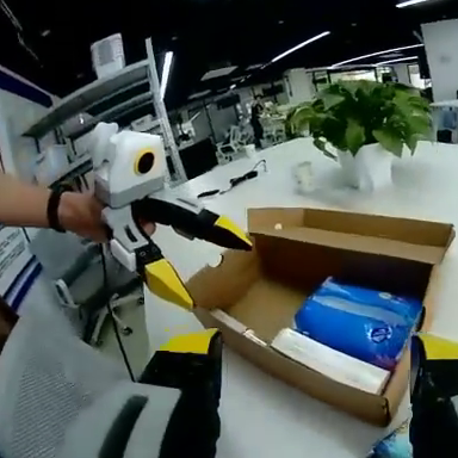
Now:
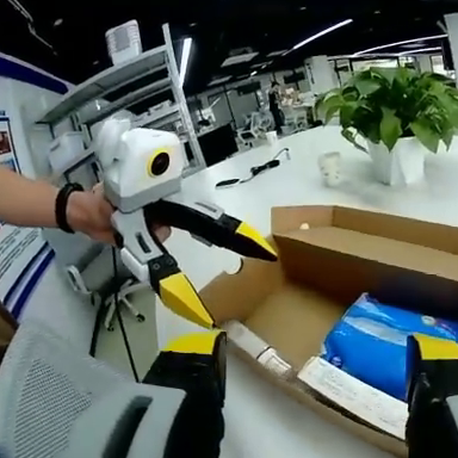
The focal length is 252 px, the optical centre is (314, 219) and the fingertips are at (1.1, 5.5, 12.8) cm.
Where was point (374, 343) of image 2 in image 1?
[338, 315]
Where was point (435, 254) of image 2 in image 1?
[394, 243]
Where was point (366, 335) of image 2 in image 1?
[332, 309]
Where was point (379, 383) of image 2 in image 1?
[343, 347]
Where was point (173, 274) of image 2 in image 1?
[158, 260]
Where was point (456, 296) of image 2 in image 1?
[409, 273]
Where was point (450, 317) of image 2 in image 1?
[405, 293]
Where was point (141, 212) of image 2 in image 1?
[129, 208]
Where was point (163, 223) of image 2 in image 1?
[149, 220]
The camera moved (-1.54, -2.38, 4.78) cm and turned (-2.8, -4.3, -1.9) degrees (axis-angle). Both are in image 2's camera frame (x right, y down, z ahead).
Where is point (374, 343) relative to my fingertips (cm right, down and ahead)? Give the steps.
Match in image 1: (338, 315)
Lens distortion: too large to triangulate
Depth by eye ≈ 20.5 cm
Right of the camera ≈ 5.4 cm
Down from the camera ≈ 11.3 cm
From the fingertips = (right, down, depth) − fingertips = (5.4, 11.3, 20.5) − (1.1, 5.5, 12.8) = (4.3, 5.8, 7.7) cm
Between the fingers? no
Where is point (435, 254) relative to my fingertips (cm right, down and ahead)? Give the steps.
Match in image 1: (394, 243)
Lens distortion: too large to triangulate
Depth by eye ≈ 33.2 cm
Right of the camera ≈ 17.5 cm
Down from the camera ≈ 5.1 cm
From the fingertips = (right, down, depth) − fingertips = (17.5, 5.1, 33.2) − (1.1, 5.5, 12.8) = (16.4, -0.4, 20.4) cm
Between the fingers? no
